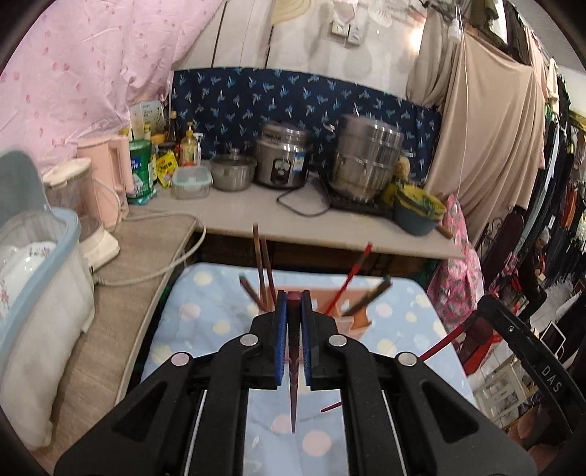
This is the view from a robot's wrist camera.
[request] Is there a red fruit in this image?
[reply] no
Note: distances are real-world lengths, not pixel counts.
[request] Work out how far pixel (123, 345) is from pixel (117, 178).
[reply] Around 424 mm.
[request] Where in the image do you see a steel steamer pot, and how far from the camera (in mm)?
[reply] (366, 157), 759 mm
[request] Give the depth of pixel (233, 231) relative to the camera.
[reply] That's 636 mm.
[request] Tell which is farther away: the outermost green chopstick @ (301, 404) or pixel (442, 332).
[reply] I'd need a view that shows the outermost green chopstick, and this one doesn't.
